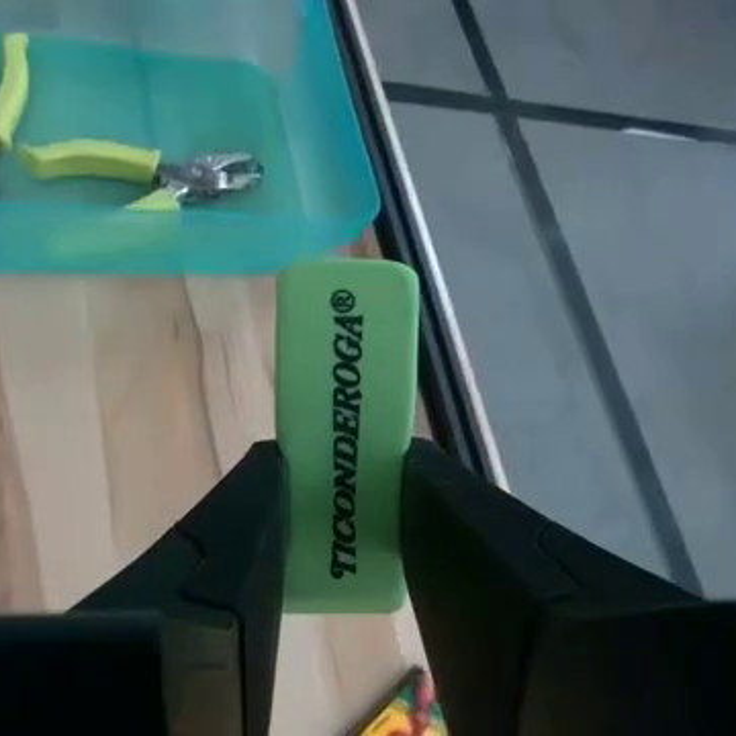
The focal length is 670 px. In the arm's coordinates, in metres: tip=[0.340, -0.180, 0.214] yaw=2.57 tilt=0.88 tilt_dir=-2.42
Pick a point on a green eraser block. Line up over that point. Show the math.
Green eraser block: pixel (346, 440)
Spot straight below the gripper: (352, 477)
Error right in the picture ≈ -0.005 m
Error up in the picture ≈ 0.003 m
Picture right, in the arm's axes = (cos(yaw), sin(yaw)) = (cos(2.57), sin(2.57)) = (-0.841, 0.541)
Picture up, in the arm's axes = (-sin(yaw), cos(yaw)) = (-0.541, -0.841)
Move = error right * picture right + error up * picture up = -0.005 * (-0.841, 0.541) + 0.003 * (-0.541, -0.841) = (0.003, -0.005) m
Goal = tip + move = (0.340, -0.180) + (0.003, -0.005) = (0.343, -0.185) m
Distance to move = sqrt(0.003^2 + (-0.005)^2) = 0.006 m
Lined up before moving (within 0.02 m)? 0.006 < 0.02, so yes
